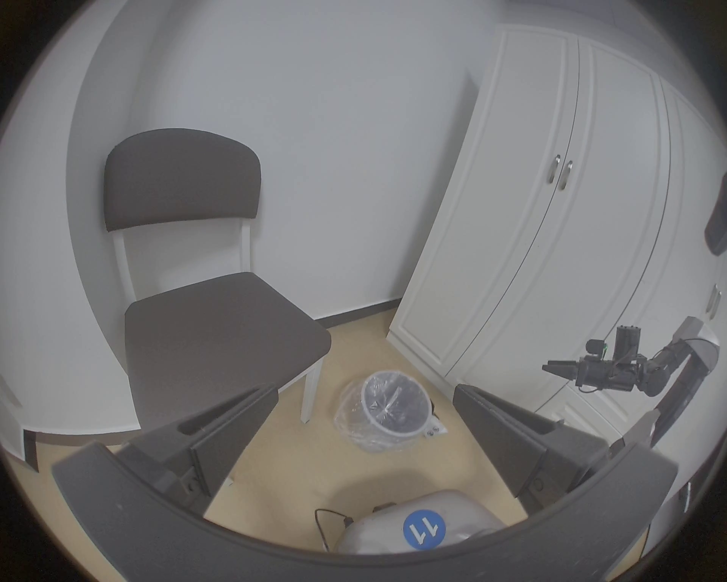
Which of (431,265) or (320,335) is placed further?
(431,265)

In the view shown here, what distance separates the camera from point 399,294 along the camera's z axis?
1401mm

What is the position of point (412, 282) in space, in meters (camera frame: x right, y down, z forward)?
(0.238, -0.043, 0.937)

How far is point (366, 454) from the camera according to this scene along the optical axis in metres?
0.56

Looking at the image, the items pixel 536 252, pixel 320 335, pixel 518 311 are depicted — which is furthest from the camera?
pixel 518 311

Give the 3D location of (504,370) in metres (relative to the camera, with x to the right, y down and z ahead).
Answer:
(0.561, 0.315, 0.649)

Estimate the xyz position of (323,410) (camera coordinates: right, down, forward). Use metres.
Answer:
(-0.153, 0.458, 0.672)

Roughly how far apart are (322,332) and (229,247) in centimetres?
41.1

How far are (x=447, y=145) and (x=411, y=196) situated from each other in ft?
1.25

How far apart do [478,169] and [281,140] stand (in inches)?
27.64

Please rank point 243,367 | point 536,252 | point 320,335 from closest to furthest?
point 243,367 → point 320,335 → point 536,252

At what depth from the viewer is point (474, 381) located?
2.461ft

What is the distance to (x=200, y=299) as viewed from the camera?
0.38 metres

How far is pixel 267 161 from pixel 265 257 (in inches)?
12.38

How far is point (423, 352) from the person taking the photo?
3.093 ft

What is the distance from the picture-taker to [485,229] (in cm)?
65.0

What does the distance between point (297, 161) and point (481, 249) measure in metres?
0.72

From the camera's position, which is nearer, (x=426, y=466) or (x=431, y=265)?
(x=426, y=466)

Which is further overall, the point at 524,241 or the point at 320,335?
the point at 524,241

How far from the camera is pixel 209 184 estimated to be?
342 millimetres

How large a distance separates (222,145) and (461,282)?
89.8 cm

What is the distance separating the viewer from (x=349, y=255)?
89.5 centimetres

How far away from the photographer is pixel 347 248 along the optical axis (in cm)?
86.1
